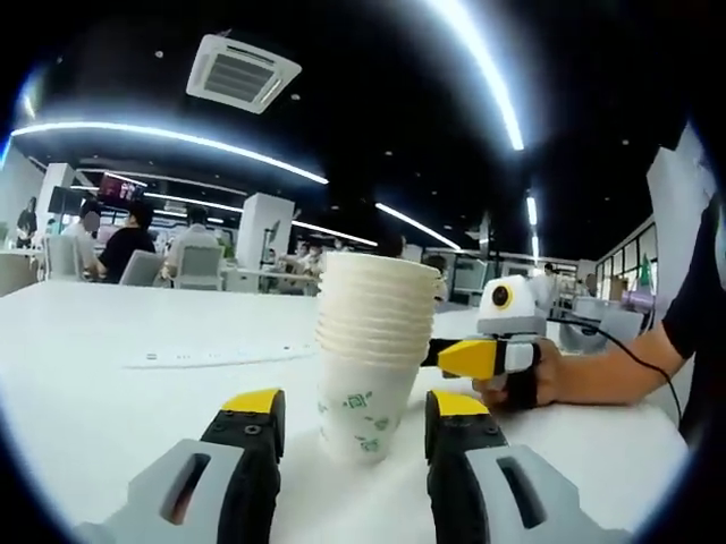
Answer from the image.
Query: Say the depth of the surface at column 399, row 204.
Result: 494.2 cm
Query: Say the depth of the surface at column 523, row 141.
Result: 191.1 cm
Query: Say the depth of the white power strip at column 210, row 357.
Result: 24.9 cm
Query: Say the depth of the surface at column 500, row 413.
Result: 19.7 cm
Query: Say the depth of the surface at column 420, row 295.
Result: 11.8 cm
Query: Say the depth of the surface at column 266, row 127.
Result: 256.4 cm
